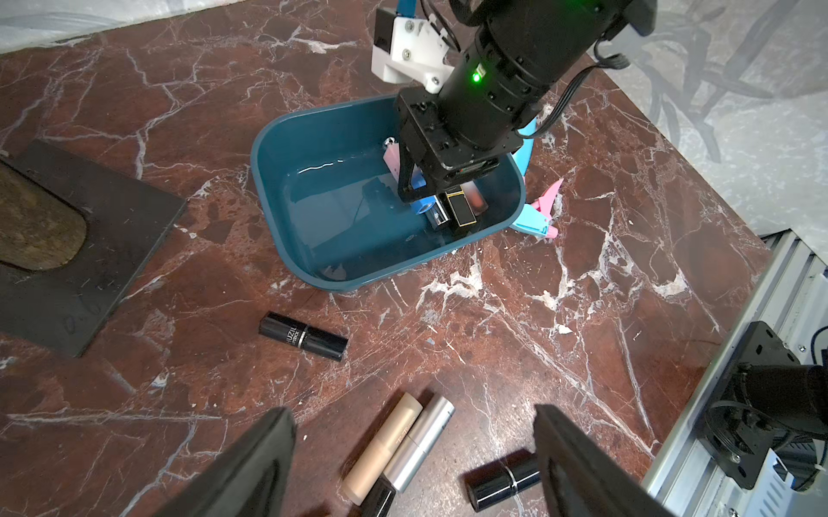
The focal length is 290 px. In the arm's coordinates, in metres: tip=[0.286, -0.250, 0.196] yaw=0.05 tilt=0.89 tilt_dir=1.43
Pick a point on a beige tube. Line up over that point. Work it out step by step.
Beige tube: pixel (385, 447)
Going straight down, the gripper lands at: (366, 398)
Gap right in the picture: about 0.015 m
Gap up in the picture: about -0.034 m
Picture right, in the arm's axes = (cos(yaw), sin(yaw)) = (cos(0.05), sin(0.05)) = (0.999, 0.050)
Picture up, in the arm's axes = (-sin(yaw), cos(yaw)) = (-0.050, 0.999)
Move = gap right * picture right + gap up * picture up = 0.015 * (0.999, 0.050) + (-0.034) * (-0.050, 0.999) = (0.017, -0.033) m
New position = tip + move = (0.286, -0.250) + (0.017, -0.033) = (0.303, -0.283) m
Length of the move = sqrt(0.017^2 + (-0.033)^2) = 0.037 m
Lined up before the move (within 0.02 m)? 0.037 >= 0.02, so no
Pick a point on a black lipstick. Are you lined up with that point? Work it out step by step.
Black lipstick: pixel (501, 486)
Going straight down, the gripper lands at: (366, 398)
Gap right in the picture: about 0.117 m
Gap up in the picture: about -0.065 m
Picture right, in the arm's axes = (cos(yaw), sin(yaw)) = (cos(0.05), sin(0.05)) = (0.999, 0.050)
Picture up, in the arm's axes = (-sin(yaw), cos(yaw)) = (-0.050, 0.999)
Move = gap right * picture right + gap up * picture up = 0.117 * (0.999, 0.050) + (-0.065) * (-0.050, 0.999) = (0.120, -0.059) m
New position = tip + move = (0.286, -0.250) + (0.120, -0.059) = (0.406, -0.309) m
Length of the move = sqrt(0.120^2 + (-0.059)^2) = 0.134 m
Lined up (within 0.02 m)? 0.134 >= 0.02, so no
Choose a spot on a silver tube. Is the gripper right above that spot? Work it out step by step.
Silver tube: pixel (421, 443)
Going straight down, the gripper lands at: (366, 398)
Gap right in the picture: about 0.045 m
Gap up in the picture: about -0.032 m
Picture right, in the arm's axes = (cos(yaw), sin(yaw)) = (cos(0.05), sin(0.05)) = (0.999, 0.050)
Picture up, in the arm's axes = (-sin(yaw), cos(yaw)) = (-0.050, 0.999)
Move = gap right * picture right + gap up * picture up = 0.045 * (0.999, 0.050) + (-0.032) * (-0.050, 0.999) = (0.047, -0.030) m
New position = tip + move = (0.286, -0.250) + (0.047, -0.030) = (0.333, -0.280) m
Length of the move = sqrt(0.047^2 + (-0.030)^2) = 0.056 m
Lined up (within 0.02 m)? 0.056 >= 0.02, so no
